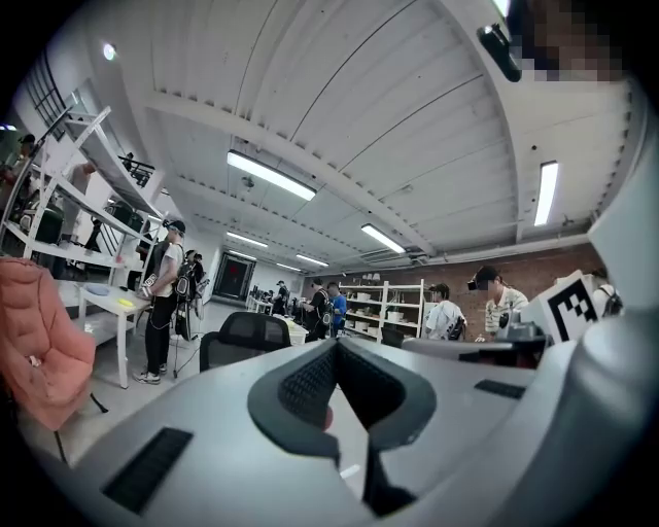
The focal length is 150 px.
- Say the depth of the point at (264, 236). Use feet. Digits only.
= 15.8
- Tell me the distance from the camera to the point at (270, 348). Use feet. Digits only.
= 2.2
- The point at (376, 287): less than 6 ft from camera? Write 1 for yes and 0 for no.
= 0
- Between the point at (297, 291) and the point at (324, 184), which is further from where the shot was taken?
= point at (297, 291)
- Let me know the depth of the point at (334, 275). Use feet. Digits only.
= 18.0
